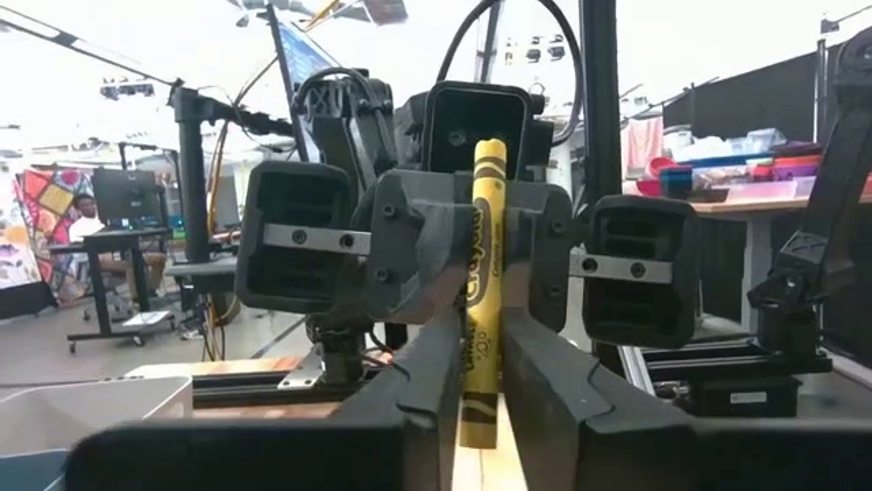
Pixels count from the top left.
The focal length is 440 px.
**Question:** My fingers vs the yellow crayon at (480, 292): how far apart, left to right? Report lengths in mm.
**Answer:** 1 mm to the left

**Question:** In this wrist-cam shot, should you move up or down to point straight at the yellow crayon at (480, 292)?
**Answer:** Up

